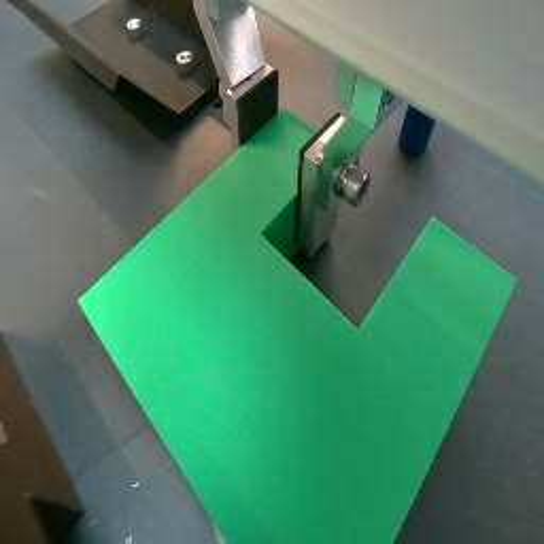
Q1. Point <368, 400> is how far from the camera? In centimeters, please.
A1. About 9.5 cm from the camera.

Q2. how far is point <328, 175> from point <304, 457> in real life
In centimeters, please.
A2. approx 7.2 cm

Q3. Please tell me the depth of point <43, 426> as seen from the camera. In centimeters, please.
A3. The camera is 11.8 cm from point <43, 426>.

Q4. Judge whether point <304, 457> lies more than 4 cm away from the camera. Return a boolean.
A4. True

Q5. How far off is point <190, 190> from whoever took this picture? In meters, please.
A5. The camera is 0.167 m from point <190, 190>.

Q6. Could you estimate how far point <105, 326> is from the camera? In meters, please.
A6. Maybe 0.109 m.

